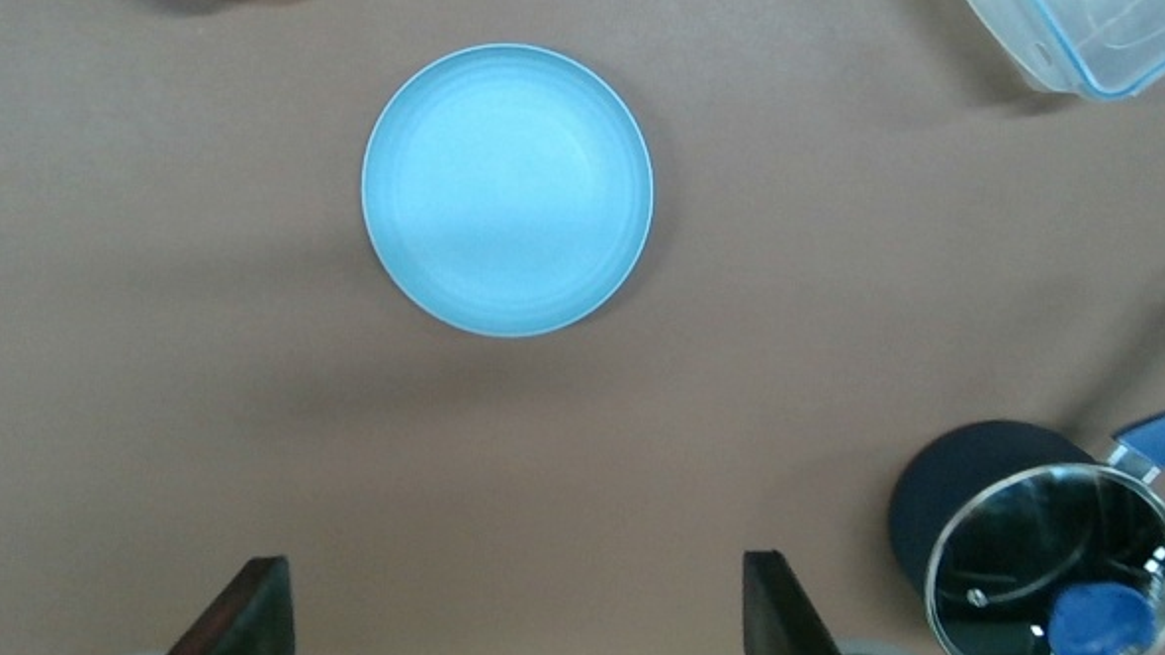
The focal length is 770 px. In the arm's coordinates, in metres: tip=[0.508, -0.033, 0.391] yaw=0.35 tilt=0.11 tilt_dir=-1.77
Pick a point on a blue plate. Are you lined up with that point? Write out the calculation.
Blue plate: at (507, 163)
Going straight down, the gripper lands at: (580, 254)
Gap right in the image ≈ -0.051 m
Gap up in the image ≈ 0.064 m
Image right, in the arm's axes = (cos(yaw), sin(yaw)) = (cos(0.35), sin(0.35)) = (0.939, 0.343)
Image up, in the arm's axes = (-sin(yaw), cos(yaw)) = (-0.343, 0.939)
Move = gap right × image right + gap up × image up = -0.051 × (0.939, 0.343) + 0.064 × (-0.343, 0.939) = (-0.070, 0.043) m
Target = tip + move = (0.508, -0.033) + (-0.070, 0.043) = (0.438, 0.010) m
Distance to move = √((-0.070)² + 0.043²) = 0.082 m
Lined up (within 0.02 m)? 0.082 ≥ 0.02, so no
